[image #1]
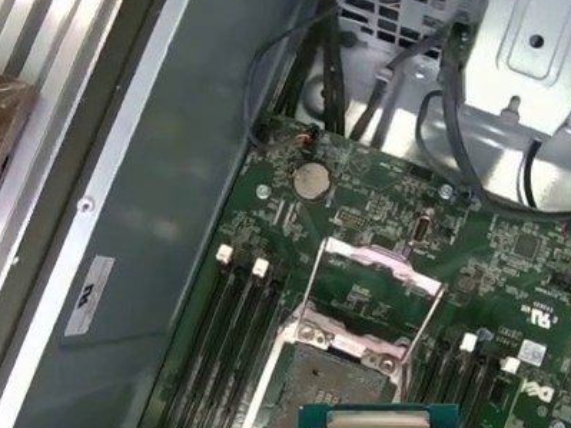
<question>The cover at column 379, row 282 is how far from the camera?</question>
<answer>30.5 cm.</answer>
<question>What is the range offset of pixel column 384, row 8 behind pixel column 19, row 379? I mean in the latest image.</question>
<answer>12.9 cm.</answer>
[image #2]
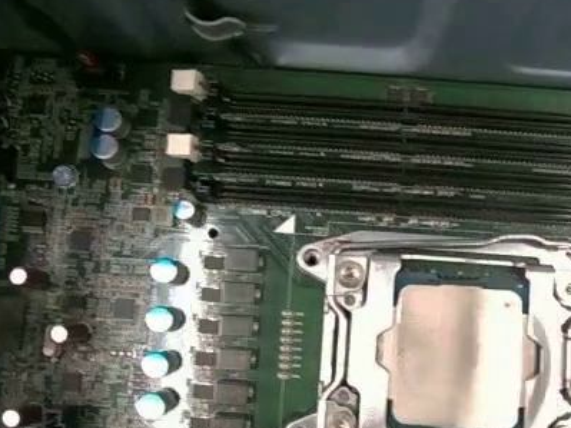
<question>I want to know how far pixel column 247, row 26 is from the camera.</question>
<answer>18.1 cm.</answer>
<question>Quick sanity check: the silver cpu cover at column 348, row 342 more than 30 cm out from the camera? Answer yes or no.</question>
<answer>No.</answer>
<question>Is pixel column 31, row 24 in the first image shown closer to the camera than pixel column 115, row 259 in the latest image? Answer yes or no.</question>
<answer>No.</answer>
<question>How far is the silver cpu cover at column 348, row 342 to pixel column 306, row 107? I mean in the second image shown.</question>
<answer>7.6 cm.</answer>
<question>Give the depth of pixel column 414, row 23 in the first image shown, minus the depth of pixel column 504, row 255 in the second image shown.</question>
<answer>12.3 cm.</answer>
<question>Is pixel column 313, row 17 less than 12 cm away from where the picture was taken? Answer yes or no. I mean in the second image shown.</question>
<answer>No.</answer>
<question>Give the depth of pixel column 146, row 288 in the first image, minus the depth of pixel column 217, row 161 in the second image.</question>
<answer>7.5 cm.</answer>
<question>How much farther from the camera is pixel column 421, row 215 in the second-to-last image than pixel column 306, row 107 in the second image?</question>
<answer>11.5 cm.</answer>
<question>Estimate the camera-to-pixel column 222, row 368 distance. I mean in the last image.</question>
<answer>17.2 cm.</answer>
